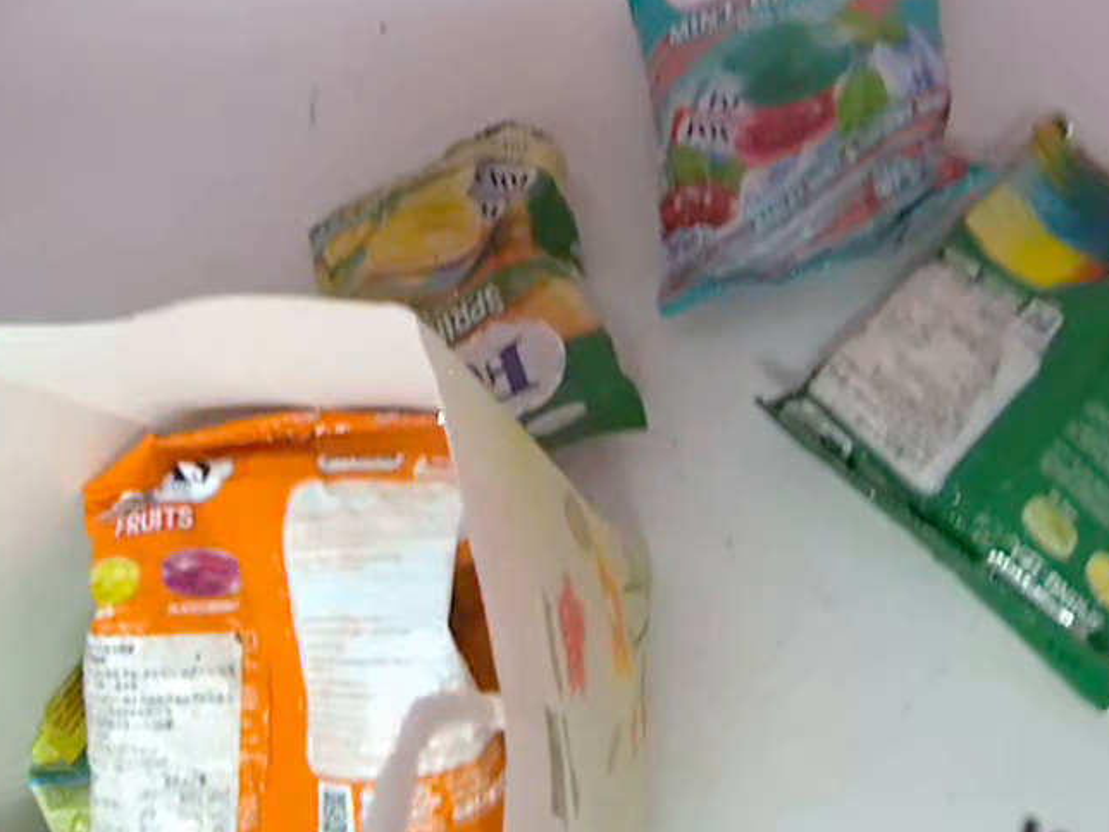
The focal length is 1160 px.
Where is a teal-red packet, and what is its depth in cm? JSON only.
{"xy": [789, 28], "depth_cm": 45.2}
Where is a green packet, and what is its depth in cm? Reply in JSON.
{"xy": [1065, 402], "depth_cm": 37.5}
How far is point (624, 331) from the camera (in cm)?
47.0
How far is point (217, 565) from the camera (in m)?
0.27
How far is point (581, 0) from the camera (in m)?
0.54
